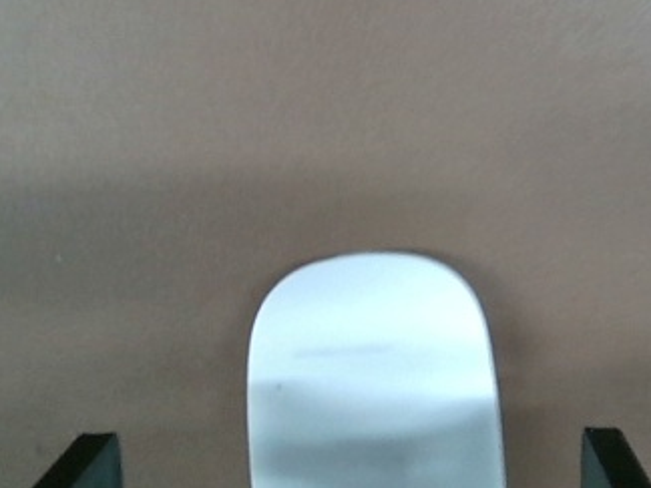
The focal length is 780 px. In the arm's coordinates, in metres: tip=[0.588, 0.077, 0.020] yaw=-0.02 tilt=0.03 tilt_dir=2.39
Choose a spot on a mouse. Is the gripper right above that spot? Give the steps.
Mouse: at (378, 424)
Going straight down, the gripper lands at: (361, 415)
Gap right in the image ~ 0.004 m
Gap up in the image ~ -0.002 m
Image right, in the arm's axes = (cos(yaw), sin(yaw)) = (cos(-0.02), sin(-0.02)) = (1.000, -0.020)
Image up, in the arm's axes = (-sin(yaw), cos(yaw)) = (0.020, 1.000)
Move = gap right * image right + gap up * image up = 0.004 * (1.000, -0.020) + (-0.002) * (0.020, 1.000) = (0.004, -0.002) m
Target = tip + move = (0.588, 0.077) + (0.004, -0.002) = (0.592, 0.075) m
Distance to move = sqrt(0.004**2 + (-0.002)**2) = 0.004 m
Lined up (within 0.02 m)? 0.004 < 0.02, so yes
